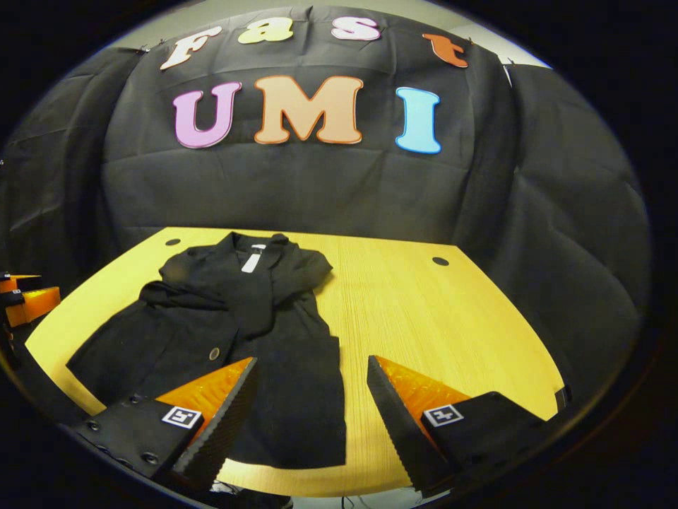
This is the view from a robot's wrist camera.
### How far apart are point (458,336) and point (184,271) in real space, point to point? Round it. Reply in plain English.
A string stretched from point (458,336) to point (184,271) would measure 0.58 metres.

### Which is at less depth: point (318,178) or point (184,271)? Reply in plain English.
Between point (318,178) and point (184,271), the lens is nearest to point (184,271).

### Which has the lower depth value, point (458,336) or point (127,196)? Reply in plain English.
Depth-wise, of point (458,336) and point (127,196), the nearer is point (458,336).

### distance point (282,147) and point (318,178)
Round it. Reply in plain English.
distance from point (282,147) to point (318,178) is roughly 0.17 metres

### Estimate depth: point (236,208). Round it. Reply in plain English.
From the viewpoint of this photo, point (236,208) is 0.78 metres away.

### which of point (282,147) and point (347,435) does the camera see from farther away
Reply in plain English.
Of the two, point (282,147) and point (347,435), the farther is point (282,147).

### Report the point-to-point distance between point (236,208) and point (127,196). Round it. Reply in plain English.
Going straight from point (236,208) to point (127,196) covers 0.54 metres.

